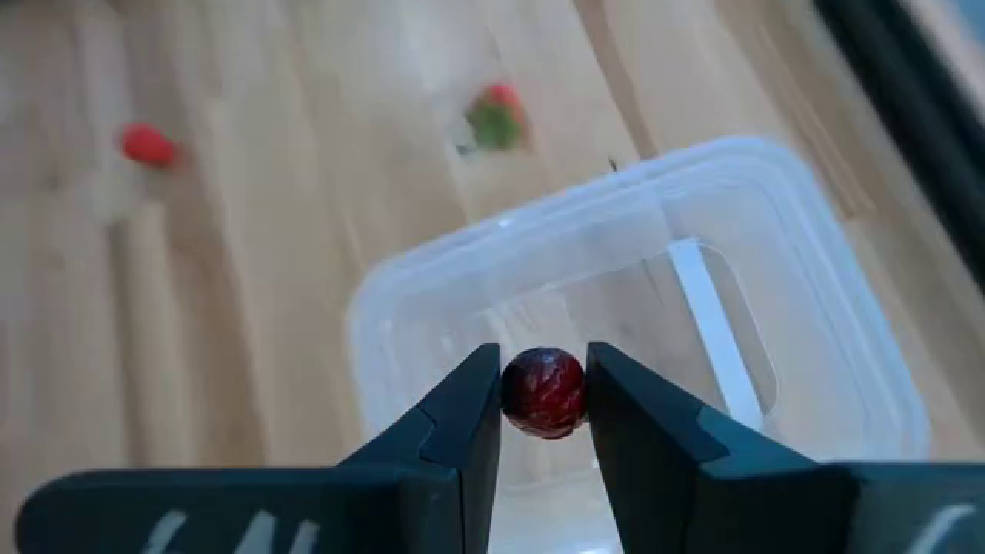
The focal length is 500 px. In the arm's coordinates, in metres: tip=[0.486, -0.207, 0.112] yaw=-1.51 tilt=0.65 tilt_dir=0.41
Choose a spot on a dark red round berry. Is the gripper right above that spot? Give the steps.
Dark red round berry: at (542, 391)
Spot straight below the gripper: (545, 366)
Error right in the picture: about 0.002 m
Error up in the picture: about -0.005 m
Picture right, in the arm's axes = (cos(yaw), sin(yaw)) = (cos(-1.51), sin(-1.51)) = (0.061, -0.998)
Picture up, in the arm's axes = (-sin(yaw), cos(yaw)) = (0.998, 0.061)
Move = error right * picture right + error up * picture up = 0.002 * (0.061, -0.998) + (-0.005) * (0.998, 0.061) = (-0.005, -0.002) m
Target = tip + move = (0.486, -0.207) + (-0.005, -0.002) = (0.481, -0.209) m
Distance to move = sqrt((-0.005)^2 + (-0.002)^2) = 0.005 m
Lined up (within 0.02 m)? 0.005 < 0.02, so yes
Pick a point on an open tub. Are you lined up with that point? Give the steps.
Open tub: at (631, 308)
Spot straight below the gripper: (545, 366)
Error right in the picture: about 0.020 m
Error up in the picture: about 0.033 m
Picture right, in the arm's axes = (cos(yaw), sin(yaw)) = (cos(-1.51), sin(-1.51)) = (0.061, -0.998)
Picture up, in the arm's axes = (-sin(yaw), cos(yaw)) = (0.998, 0.061)
Move = error right * picture right + error up * picture up = 0.020 * (0.061, -0.998) + 0.033 * (0.998, 0.061) = (0.034, -0.018) m
Target = tip + move = (0.486, -0.207) + (0.034, -0.018) = (0.520, -0.225) m
Distance to move = sqrt(0.034^2 + (-0.018)^2) = 0.038 m
Lined up (within 0.02 m)? 0.038 >= 0.02, so no
